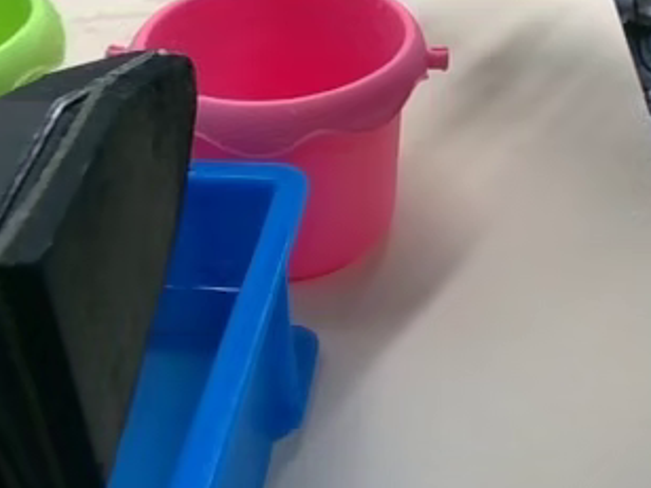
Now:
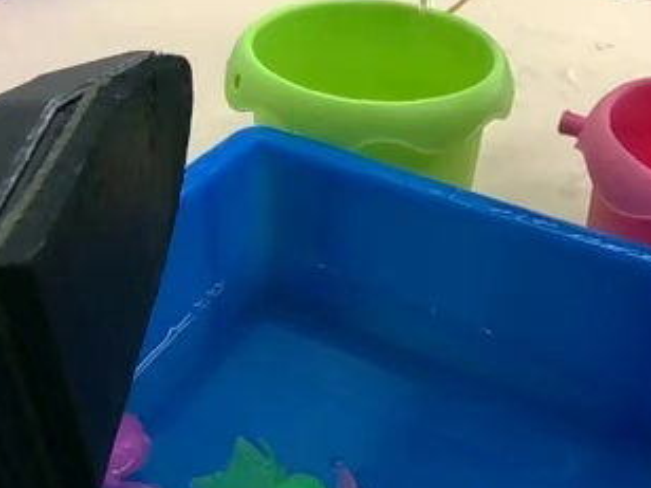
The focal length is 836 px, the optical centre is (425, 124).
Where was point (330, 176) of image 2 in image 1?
out of view
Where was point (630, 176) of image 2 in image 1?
hidden
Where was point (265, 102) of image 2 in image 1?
out of view
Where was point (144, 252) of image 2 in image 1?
on the gripper
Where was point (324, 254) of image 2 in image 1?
out of view
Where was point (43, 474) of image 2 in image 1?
on the gripper
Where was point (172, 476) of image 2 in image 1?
out of view
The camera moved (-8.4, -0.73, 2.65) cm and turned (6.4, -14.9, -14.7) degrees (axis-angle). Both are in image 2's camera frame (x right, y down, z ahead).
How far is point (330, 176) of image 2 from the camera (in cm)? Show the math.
Match in image 1: out of view, so can't triangulate
Depth by eye ≈ 28.5 cm
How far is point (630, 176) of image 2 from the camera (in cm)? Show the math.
Match in image 1: hidden, so can't triangulate
Depth by eye ≈ 28.1 cm
